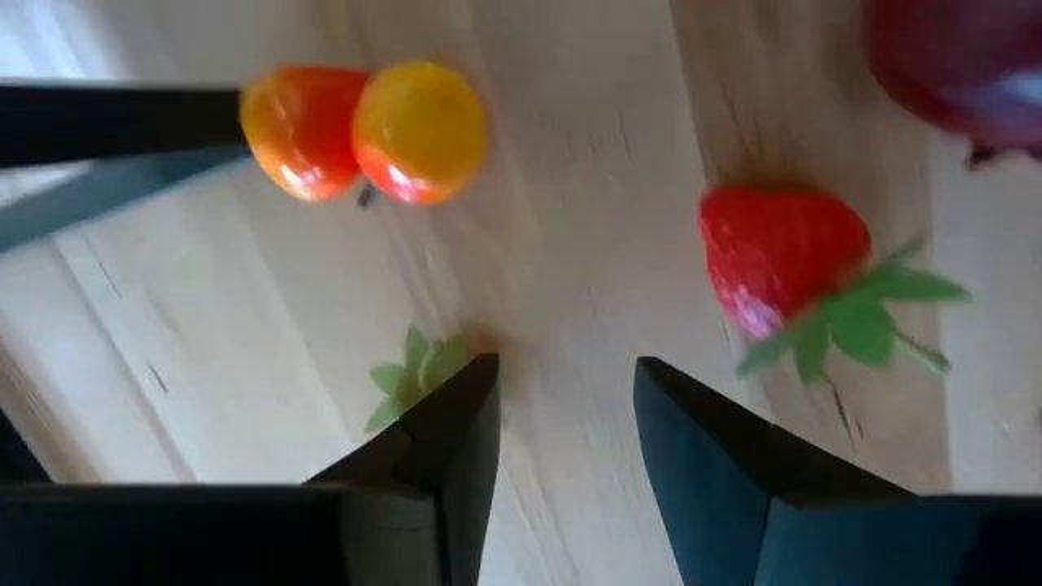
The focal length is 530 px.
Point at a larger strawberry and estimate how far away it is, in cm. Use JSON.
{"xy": [801, 295], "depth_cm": 10.3}
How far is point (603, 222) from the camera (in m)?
0.135
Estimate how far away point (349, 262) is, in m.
0.160
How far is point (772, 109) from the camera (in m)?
0.115
